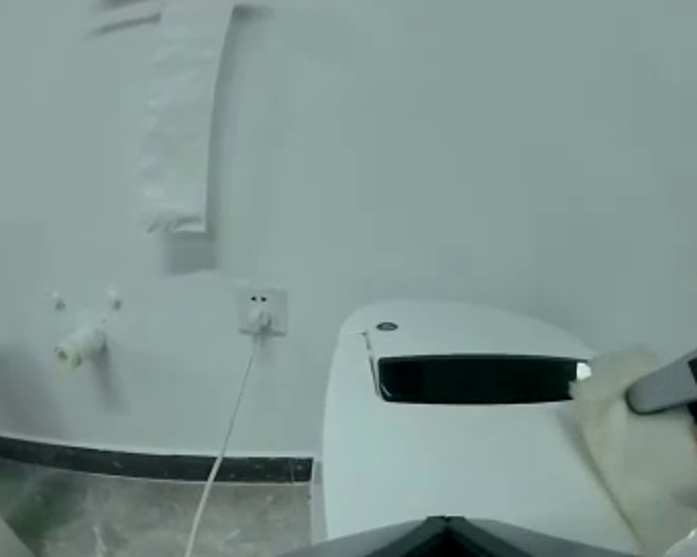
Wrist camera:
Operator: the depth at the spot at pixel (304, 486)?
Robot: 64.2 cm
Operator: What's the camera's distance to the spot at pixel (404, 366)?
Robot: 24.9 cm
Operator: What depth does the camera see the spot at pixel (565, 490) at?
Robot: 14.6 cm
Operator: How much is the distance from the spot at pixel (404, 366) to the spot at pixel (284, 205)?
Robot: 34.8 cm
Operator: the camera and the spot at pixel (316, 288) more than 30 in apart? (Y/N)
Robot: N
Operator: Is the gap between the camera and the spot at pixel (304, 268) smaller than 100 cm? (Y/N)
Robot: Y
